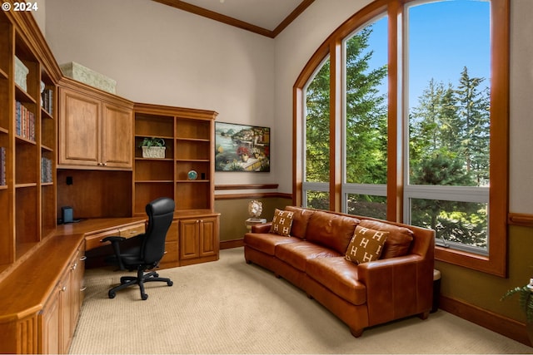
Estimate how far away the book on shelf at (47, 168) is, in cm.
263.7
